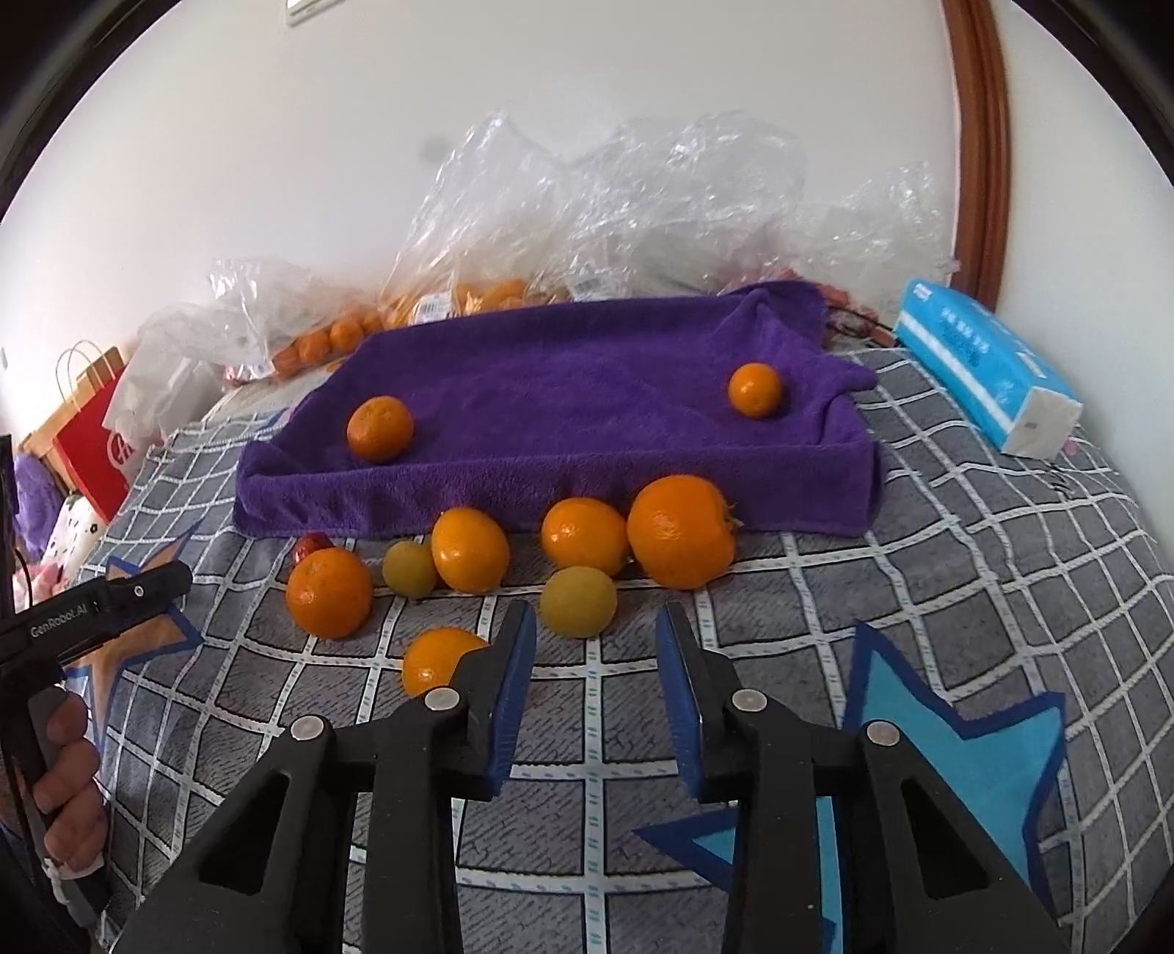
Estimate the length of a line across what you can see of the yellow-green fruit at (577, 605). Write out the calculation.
Actual size: about 2.5 cm
Opposite edges: (577, 566), (577, 637)
Size in the image = 637 - 566 = 71 px
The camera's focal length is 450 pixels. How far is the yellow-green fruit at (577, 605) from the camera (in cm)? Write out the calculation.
Distance from the camera = focal length * actual size / size in the image = 450 * 2.5 / 71 = 15.8 cm
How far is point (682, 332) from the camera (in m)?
0.33
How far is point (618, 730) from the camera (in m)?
0.13
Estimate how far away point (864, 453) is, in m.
0.17
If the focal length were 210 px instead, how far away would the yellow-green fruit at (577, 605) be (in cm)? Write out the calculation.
Distance from the camera = focal length * actual size / size in the image = 210 * 2.5 / 71 = 7.4 cm
